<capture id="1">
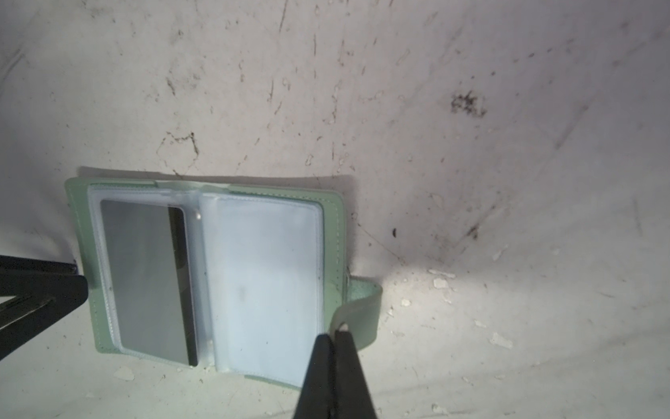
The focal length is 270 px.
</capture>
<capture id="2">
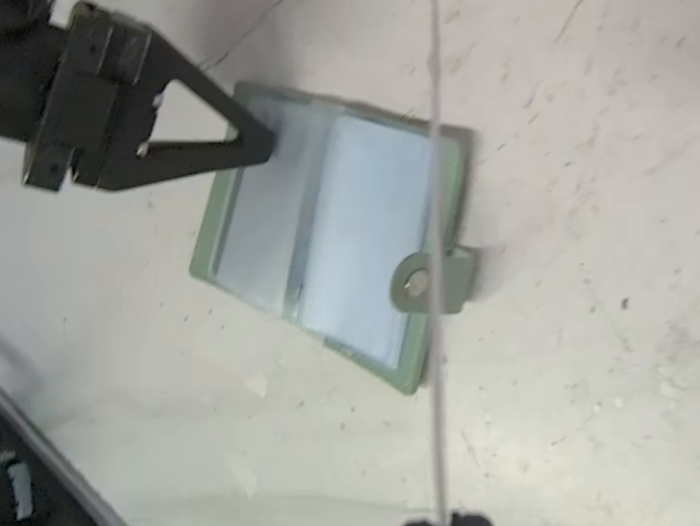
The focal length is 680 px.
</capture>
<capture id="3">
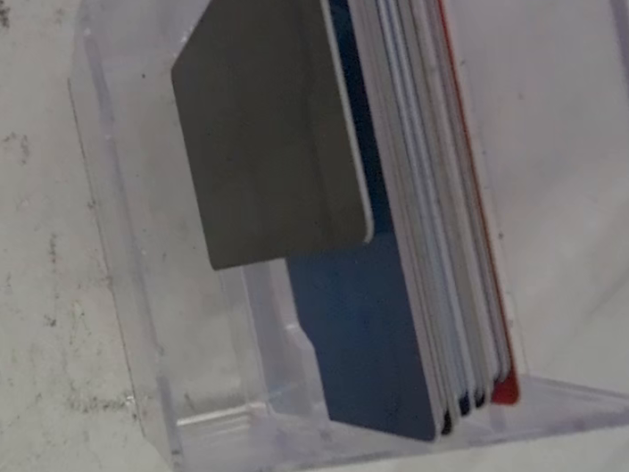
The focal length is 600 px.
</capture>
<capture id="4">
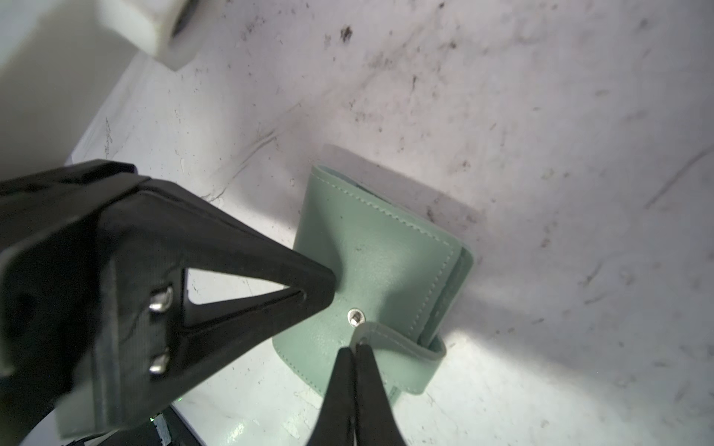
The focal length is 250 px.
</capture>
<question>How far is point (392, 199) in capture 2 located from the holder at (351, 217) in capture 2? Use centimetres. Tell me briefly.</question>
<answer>That's roughly 2.6 cm.</answer>
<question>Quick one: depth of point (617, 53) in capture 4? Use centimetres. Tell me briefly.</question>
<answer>Looks like 6.8 cm.</answer>
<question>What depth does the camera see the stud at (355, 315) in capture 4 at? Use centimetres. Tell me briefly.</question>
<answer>I'd estimate 11.9 cm.</answer>
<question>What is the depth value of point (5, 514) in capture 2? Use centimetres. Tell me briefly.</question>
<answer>52.5 cm, roughly.</answer>
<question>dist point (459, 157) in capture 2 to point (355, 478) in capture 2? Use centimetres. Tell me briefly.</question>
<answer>Approximately 14.8 cm.</answer>
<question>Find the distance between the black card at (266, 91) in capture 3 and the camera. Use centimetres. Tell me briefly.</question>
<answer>11.2 cm from the camera.</answer>
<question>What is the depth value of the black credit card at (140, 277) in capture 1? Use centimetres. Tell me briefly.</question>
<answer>Around 15.6 cm.</answer>
